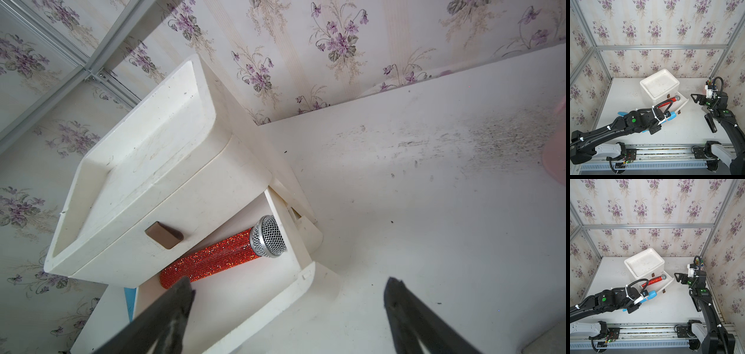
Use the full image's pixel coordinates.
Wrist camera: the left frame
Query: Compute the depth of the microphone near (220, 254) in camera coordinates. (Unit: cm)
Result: 27.6 centimetres
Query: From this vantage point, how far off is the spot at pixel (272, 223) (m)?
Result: 0.250 metres
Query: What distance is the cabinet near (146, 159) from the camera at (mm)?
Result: 279 millimetres
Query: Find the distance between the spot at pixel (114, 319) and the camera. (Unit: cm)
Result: 52.3 centimetres
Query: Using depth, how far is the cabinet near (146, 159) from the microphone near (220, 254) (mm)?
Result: 161 millimetres
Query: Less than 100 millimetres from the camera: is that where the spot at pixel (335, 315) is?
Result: Nope
